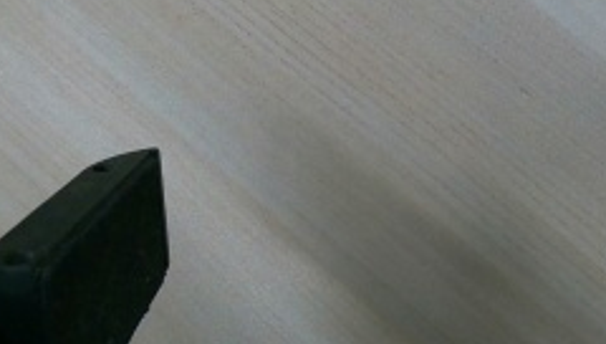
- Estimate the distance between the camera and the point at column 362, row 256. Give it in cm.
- 13.7 centimetres or so.
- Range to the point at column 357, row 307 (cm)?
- Around 13.7 centimetres.
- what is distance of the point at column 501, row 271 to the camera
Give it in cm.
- 13.1 centimetres, roughly.
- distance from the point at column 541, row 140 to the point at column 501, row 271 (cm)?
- That's roughly 3.3 centimetres.
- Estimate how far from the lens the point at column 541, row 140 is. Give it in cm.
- Maybe 12.9 centimetres.
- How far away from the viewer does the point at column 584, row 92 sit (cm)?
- Close to 12.7 centimetres.
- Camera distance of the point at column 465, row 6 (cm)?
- Depth: 13.1 centimetres.
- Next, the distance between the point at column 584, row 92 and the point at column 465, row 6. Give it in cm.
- Around 3.5 centimetres.
